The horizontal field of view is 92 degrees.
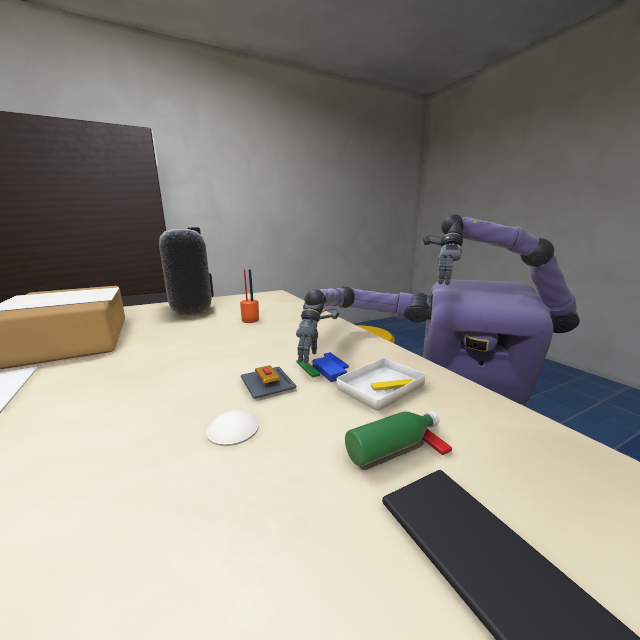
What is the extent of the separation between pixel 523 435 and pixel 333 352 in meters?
0.636

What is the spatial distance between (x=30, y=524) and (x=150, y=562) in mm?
234

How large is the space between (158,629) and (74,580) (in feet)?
0.495

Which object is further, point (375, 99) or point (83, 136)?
point (375, 99)

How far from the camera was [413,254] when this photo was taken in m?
4.685

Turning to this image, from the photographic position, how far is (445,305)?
118.3 centimetres

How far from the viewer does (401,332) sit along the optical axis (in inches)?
161.01

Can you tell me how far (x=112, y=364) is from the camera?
1081 millimetres

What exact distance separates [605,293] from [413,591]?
340.1 cm

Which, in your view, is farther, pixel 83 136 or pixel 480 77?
pixel 480 77

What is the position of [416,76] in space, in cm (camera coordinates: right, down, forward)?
(111.3, -281.0, 356.2)

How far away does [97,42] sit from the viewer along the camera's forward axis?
2554 mm

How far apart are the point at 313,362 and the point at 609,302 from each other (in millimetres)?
3088

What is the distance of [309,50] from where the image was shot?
3012 mm

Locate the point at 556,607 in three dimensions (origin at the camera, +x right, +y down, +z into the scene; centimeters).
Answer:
(28.3, 34.4, 36.9)

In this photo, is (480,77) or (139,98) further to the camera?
(480,77)

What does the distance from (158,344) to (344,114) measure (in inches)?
142.17

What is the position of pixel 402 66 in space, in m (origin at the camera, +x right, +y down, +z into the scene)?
(0.891, -2.738, 3.335)

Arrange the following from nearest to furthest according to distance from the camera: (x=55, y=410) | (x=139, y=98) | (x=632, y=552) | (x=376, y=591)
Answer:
(x=376, y=591)
(x=632, y=552)
(x=55, y=410)
(x=139, y=98)

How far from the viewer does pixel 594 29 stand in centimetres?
255.3

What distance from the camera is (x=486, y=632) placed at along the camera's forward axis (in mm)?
359

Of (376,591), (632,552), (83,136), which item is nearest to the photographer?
(376,591)

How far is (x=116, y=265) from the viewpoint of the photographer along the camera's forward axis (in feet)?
8.430
